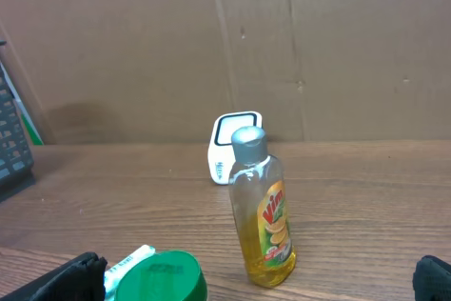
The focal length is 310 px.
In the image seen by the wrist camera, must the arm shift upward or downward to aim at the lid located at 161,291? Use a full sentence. It has to go down to point at the lid located at 161,291.
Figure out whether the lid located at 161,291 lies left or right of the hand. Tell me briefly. Hmm, left.
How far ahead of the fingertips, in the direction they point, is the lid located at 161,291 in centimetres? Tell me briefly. Still 9.2 centimeters.
